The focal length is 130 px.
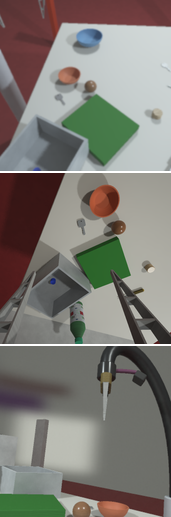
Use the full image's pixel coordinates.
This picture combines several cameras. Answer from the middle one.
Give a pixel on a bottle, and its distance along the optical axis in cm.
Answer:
[77, 322], 53.3 cm

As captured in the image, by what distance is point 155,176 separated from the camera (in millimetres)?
391

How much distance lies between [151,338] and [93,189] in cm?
96.5

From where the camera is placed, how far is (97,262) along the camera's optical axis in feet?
1.622

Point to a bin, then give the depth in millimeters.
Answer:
(60, 291), 577 millimeters

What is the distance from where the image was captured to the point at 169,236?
501 millimetres

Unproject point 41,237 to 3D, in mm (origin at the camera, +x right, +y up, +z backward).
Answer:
(-151, 73, -440)

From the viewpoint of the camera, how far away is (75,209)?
407 mm

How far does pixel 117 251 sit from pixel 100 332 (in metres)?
0.559

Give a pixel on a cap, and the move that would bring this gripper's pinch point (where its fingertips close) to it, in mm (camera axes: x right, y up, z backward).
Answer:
(53, 281), offset (-115, -76, -355)

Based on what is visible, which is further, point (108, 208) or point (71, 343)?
point (71, 343)

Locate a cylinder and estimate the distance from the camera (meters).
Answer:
[149, 268], 0.541 meters

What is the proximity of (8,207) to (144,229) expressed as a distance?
1.044m

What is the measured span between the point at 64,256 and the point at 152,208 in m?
0.333

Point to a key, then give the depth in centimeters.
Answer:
[82,224], 43.2 centimeters

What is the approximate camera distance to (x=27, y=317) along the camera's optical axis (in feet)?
2.047

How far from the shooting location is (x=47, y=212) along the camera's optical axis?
1.081m

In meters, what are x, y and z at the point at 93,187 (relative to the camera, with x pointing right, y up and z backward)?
(0.023, 0.205, -0.383)

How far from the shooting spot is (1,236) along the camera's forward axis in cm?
113.2

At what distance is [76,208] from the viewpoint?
40.6 centimetres

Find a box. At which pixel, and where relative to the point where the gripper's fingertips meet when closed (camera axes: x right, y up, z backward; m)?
(103, 262), offset (0.083, 0.003, -0.328)

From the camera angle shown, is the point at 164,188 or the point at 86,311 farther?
the point at 86,311

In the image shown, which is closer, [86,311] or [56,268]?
[56,268]
